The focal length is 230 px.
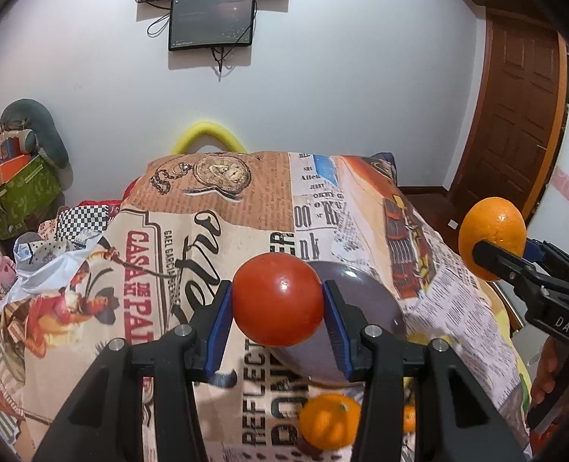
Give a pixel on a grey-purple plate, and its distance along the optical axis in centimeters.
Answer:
(358, 297), 31.2 centimeters

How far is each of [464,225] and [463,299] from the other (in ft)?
0.879

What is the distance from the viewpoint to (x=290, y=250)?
0.382m

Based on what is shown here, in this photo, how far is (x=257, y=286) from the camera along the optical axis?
0.102 meters

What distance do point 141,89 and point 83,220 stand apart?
757 mm

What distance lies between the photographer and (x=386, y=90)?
118.4cm

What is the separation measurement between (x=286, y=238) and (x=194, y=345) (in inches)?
13.20

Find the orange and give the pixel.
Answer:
[493, 238]

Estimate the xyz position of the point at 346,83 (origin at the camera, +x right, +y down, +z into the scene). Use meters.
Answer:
(0.364, -0.849, 1.114)

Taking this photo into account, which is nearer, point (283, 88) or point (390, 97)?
point (283, 88)

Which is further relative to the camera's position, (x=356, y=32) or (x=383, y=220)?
(x=356, y=32)

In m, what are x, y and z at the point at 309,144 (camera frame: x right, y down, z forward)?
(0.150, -0.516, 1.321)

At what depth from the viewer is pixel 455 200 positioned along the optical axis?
1770mm

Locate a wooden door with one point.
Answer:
(521, 108)

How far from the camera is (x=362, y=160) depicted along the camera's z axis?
59.5 centimetres

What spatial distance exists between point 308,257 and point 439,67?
1.827 meters

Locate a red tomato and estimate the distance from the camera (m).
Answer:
(277,297), 0.100 m

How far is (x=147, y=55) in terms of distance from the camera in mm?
742

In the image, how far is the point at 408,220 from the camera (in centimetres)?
46.5

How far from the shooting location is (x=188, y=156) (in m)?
0.500

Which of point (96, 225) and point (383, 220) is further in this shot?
point (96, 225)
